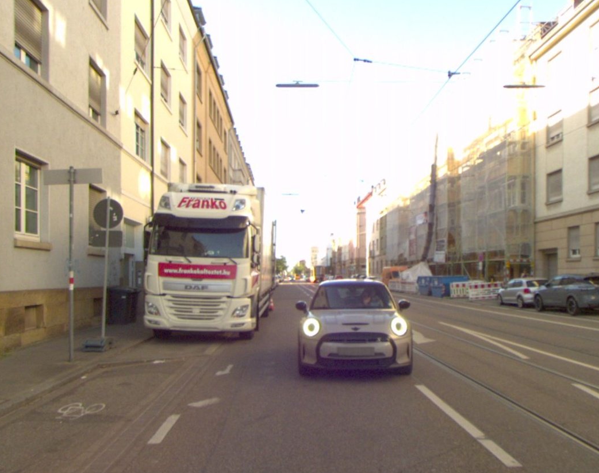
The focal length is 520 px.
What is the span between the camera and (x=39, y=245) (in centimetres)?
1149

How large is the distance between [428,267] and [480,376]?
38019 mm

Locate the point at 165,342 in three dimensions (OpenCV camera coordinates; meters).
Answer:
(-3.19, 2.57, 12.41)

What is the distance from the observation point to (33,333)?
1097 centimetres

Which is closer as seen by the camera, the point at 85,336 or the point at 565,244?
the point at 85,336

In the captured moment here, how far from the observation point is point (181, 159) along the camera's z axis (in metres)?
26.3

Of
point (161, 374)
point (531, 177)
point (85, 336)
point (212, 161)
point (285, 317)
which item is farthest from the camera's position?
point (212, 161)

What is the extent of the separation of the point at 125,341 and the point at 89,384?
4530mm

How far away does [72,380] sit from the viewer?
25.4 feet

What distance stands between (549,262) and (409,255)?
25.5 m

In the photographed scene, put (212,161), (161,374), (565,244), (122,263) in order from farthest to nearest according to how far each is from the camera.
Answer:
1. (212,161)
2. (565,244)
3. (122,263)
4. (161,374)

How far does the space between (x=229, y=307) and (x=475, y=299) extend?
922 inches

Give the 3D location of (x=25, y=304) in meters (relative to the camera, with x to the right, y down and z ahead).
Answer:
(-5.44, 1.38, 10.48)

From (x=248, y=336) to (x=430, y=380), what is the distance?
196 inches

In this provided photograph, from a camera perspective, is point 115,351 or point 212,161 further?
point 212,161

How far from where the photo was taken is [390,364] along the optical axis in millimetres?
7089

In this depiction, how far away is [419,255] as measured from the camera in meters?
51.4

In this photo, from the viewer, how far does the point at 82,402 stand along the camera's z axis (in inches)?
268

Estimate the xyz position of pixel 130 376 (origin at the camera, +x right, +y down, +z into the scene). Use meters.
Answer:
(-2.74, 2.31, 8.43)

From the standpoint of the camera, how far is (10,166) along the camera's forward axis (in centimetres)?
1013

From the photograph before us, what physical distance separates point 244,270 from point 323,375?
492 centimetres

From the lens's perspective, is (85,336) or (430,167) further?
(430,167)

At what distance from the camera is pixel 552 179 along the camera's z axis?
97.2 ft
